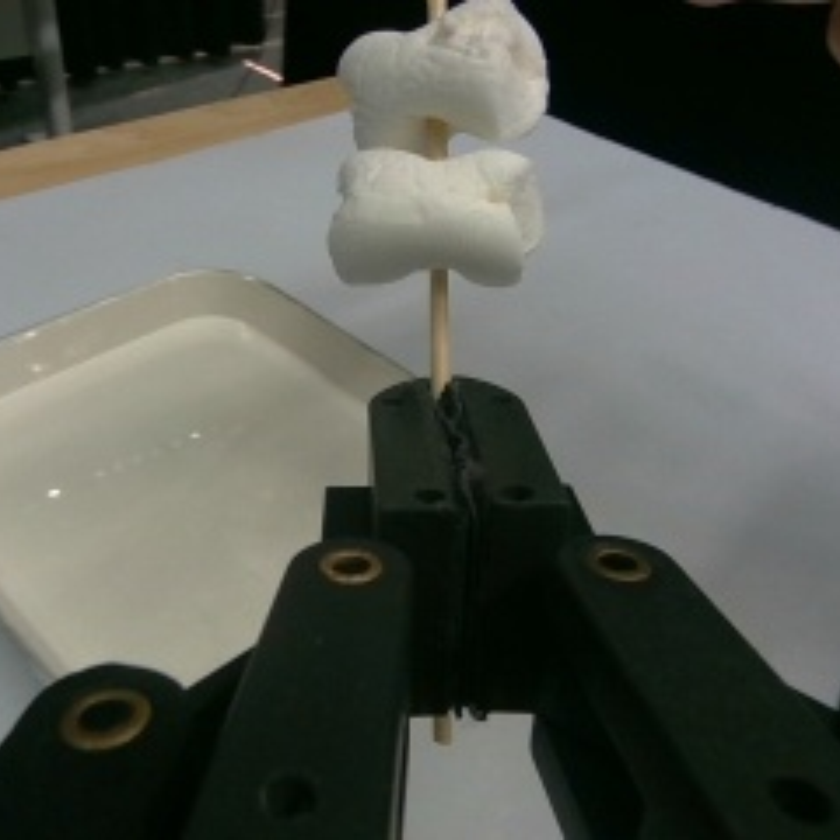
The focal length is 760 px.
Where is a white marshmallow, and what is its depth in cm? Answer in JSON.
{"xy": [432, 215], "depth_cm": 9.4}
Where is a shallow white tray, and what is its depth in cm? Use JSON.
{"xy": [113, 456], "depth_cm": 24.6}
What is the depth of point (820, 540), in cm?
25.6
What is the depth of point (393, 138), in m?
0.107
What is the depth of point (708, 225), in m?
0.434
